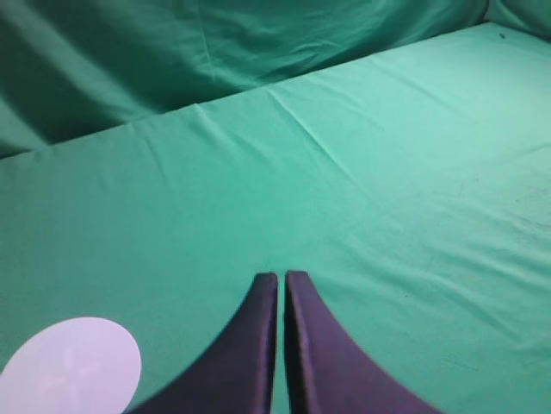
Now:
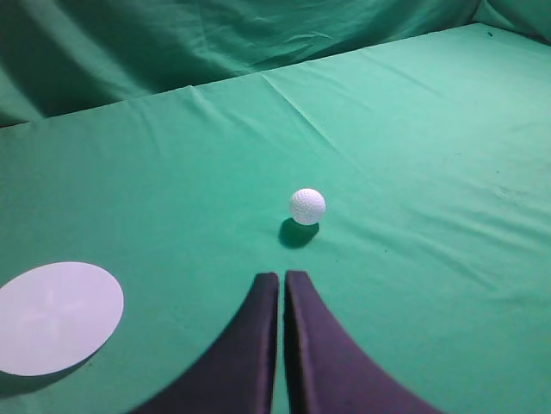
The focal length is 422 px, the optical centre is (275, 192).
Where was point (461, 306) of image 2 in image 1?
[486, 360]
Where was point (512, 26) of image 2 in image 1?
[525, 26]
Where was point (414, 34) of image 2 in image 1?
[424, 37]
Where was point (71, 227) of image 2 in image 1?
[82, 273]
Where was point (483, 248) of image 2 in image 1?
[506, 292]
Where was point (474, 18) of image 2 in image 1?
[485, 17]
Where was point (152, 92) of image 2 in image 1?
[157, 112]
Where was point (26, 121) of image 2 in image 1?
[29, 149]
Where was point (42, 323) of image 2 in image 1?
[59, 389]
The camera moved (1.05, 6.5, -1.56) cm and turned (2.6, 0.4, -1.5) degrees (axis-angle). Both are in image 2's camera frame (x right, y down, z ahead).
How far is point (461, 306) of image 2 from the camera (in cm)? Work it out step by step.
In image 1: (486, 360)
Lens distortion: small
Without the rotation = (486, 360) rotated by (-2.6, -0.4, 1.5) degrees = (482, 388)
Shift in y = 388 - 306 = 82 px
Pixels from centre = 388 - 192 = 196 px
Depth = (focal length · move down - pixels from centre · move ahead) / shift = (422 · 6.5 - 196 · (-1.56)) / 82 = (2743 - (-305.76)) / 82 = 3048.76 / 82 = 37.2 cm
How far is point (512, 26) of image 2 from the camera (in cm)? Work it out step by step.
In image 1: (525, 26)
Lens distortion: small
Without the rotation = (525, 26) rotated by (-2.6, -0.4, 1.5) degrees = (521, 55)
Shift in y = 55 - 26 = 29 px
Pixels from centre = 55 - 192 = -137 px
Depth = (focal length · move down - pixels from centre · move ahead) / shift = (422 · 6.5 - (-137) · (-1.56)) / 29 = (2743 - 213.72) / 29 = 2529.28 / 29 = 87.2 cm
